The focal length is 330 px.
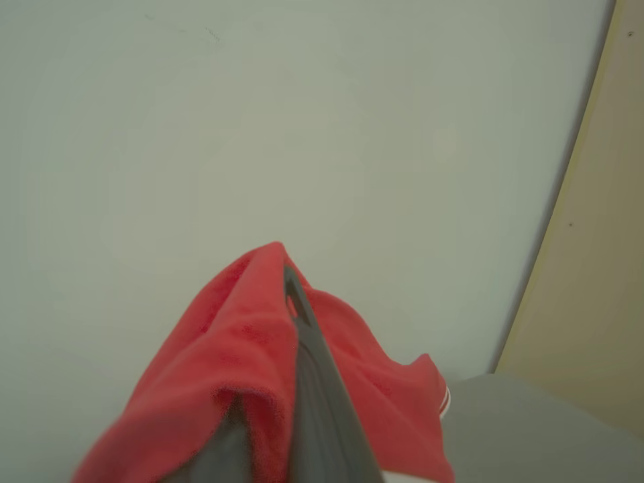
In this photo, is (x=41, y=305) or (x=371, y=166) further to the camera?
(x=371, y=166)

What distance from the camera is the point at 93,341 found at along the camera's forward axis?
1.216 ft

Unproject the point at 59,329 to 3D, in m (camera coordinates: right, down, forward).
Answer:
(-0.311, 0.103, 0.347)

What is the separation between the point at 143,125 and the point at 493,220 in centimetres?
71.4

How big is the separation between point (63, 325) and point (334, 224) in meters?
0.39

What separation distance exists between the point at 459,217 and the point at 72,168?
2.097ft

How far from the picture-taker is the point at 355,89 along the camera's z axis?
479 mm

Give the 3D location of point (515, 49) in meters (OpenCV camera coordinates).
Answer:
(0.343, -0.342, 0.637)

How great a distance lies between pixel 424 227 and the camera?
62.3 cm

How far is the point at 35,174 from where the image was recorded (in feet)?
1.00

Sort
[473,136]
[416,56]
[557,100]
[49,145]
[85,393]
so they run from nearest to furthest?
[49,145]
[85,393]
[416,56]
[473,136]
[557,100]

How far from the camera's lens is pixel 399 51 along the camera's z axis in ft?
1.64

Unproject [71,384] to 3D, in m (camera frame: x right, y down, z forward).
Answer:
(-0.317, 0.181, 0.367)

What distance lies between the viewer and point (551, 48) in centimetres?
70.9

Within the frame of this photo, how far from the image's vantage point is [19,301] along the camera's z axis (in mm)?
319

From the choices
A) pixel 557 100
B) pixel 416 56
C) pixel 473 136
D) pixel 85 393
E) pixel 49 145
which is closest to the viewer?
pixel 49 145

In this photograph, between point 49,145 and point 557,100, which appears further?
point 557,100

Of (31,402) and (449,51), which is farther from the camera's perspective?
(449,51)

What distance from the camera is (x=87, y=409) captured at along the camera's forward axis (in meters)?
0.38

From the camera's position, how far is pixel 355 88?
47.8 centimetres

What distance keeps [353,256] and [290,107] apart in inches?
9.68

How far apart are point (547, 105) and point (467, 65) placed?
300mm

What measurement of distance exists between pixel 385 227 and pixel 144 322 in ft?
1.32
